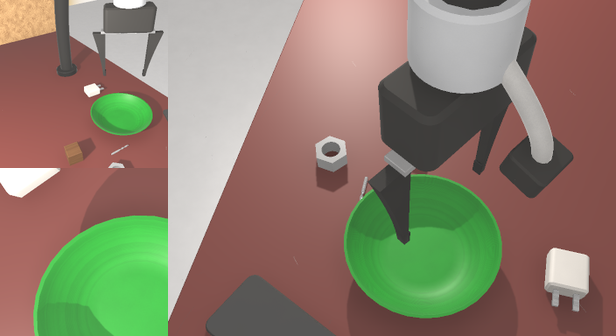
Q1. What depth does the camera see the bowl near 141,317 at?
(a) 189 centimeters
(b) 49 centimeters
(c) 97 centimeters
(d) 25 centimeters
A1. (d)

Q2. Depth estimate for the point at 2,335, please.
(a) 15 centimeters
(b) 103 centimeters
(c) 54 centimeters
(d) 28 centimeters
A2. (d)

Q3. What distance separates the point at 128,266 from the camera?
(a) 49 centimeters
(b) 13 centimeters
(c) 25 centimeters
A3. (c)

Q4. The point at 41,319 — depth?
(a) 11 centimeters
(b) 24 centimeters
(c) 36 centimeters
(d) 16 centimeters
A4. (b)

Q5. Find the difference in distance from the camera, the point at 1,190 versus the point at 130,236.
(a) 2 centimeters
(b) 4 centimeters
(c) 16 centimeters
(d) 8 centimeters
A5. (b)

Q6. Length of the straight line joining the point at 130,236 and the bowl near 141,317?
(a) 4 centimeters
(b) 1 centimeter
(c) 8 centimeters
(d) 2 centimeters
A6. (c)

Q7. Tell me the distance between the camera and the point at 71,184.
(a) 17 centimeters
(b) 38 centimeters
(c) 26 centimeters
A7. (c)

